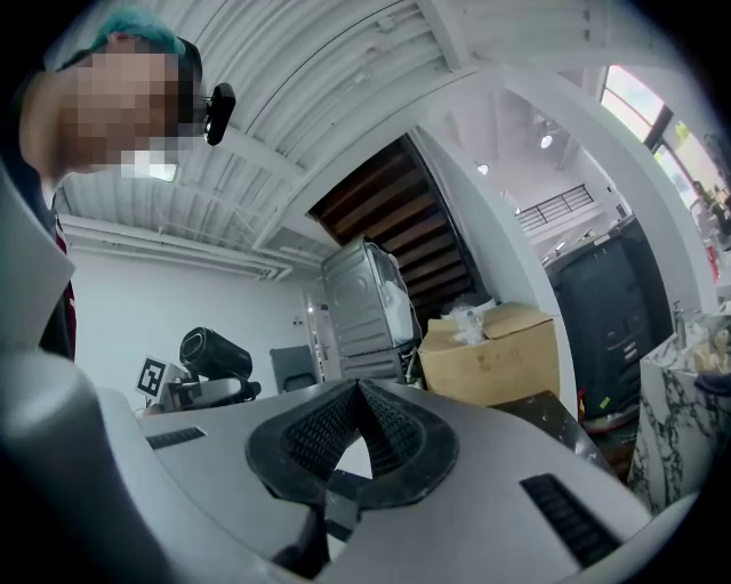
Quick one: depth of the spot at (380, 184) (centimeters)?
164.1 cm

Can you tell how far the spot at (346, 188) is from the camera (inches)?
66.9 in

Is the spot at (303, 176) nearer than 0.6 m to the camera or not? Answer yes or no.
no

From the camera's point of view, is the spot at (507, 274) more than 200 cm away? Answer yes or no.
no

